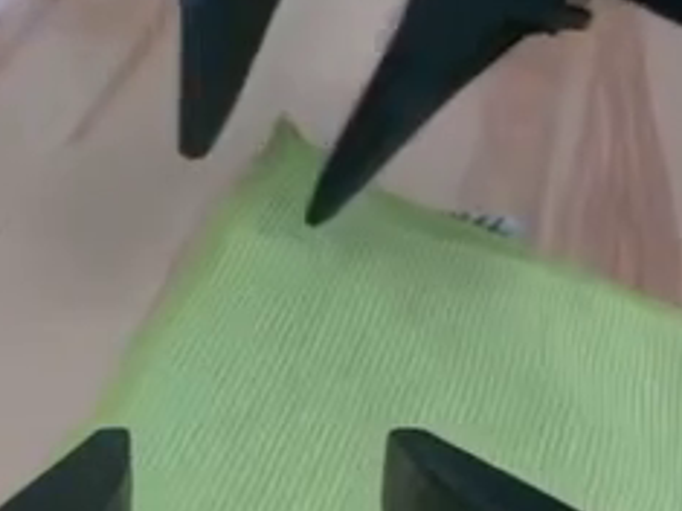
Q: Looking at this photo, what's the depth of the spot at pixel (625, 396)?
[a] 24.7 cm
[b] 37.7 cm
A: a
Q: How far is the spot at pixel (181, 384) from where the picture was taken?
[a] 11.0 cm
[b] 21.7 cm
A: b
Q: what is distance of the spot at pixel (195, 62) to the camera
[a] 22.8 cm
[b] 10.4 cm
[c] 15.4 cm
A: a
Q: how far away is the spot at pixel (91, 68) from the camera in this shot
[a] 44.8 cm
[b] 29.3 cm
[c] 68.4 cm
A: b
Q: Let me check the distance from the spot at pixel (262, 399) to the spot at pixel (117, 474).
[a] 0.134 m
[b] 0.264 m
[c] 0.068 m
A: a
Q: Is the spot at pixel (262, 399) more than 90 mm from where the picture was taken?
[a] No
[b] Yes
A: b
